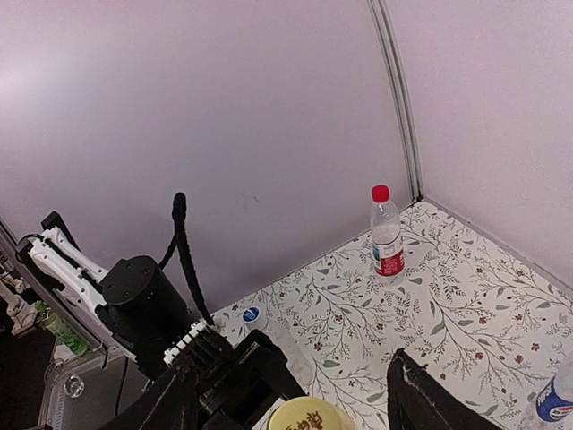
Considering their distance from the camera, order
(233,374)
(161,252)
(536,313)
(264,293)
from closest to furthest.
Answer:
(233,374), (536,313), (161,252), (264,293)

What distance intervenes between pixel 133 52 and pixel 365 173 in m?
0.623

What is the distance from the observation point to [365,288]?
2.092ft

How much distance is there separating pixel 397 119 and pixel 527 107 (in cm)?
38.4

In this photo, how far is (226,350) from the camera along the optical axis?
0.535ft

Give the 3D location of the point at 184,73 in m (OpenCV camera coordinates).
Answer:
(-0.204, -0.276, 0.538)

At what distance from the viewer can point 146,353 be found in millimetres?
242

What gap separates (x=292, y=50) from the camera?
58.9 centimetres

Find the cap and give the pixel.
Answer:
(309,417)

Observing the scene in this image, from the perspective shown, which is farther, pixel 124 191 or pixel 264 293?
pixel 264 293

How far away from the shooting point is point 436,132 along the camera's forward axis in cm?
66.9

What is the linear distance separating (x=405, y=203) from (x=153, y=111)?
729 millimetres

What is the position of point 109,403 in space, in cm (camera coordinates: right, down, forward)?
(-43.2, 46.0, 55.3)

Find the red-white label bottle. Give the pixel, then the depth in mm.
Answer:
[387, 235], 545 mm

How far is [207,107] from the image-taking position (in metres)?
0.582

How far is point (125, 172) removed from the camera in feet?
1.883

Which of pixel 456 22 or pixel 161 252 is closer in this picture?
pixel 456 22

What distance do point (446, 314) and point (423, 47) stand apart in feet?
1.832

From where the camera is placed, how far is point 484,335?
438 mm
